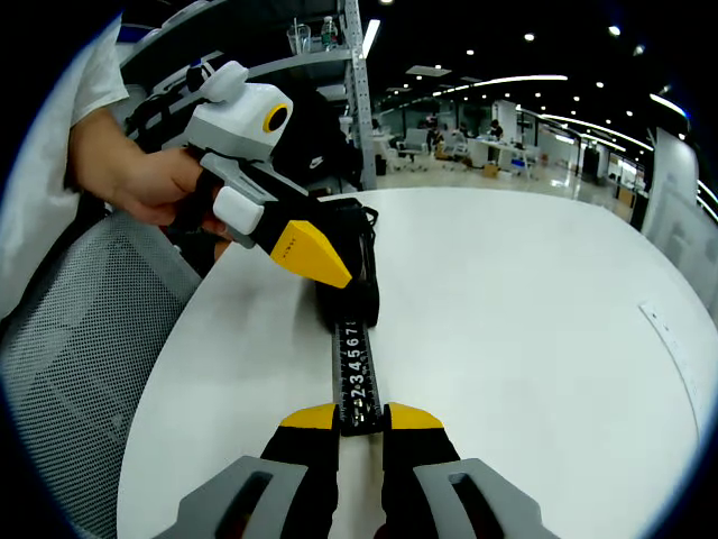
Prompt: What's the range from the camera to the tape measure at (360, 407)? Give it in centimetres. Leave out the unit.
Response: 10.9

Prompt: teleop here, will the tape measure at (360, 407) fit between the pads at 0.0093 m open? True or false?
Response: false

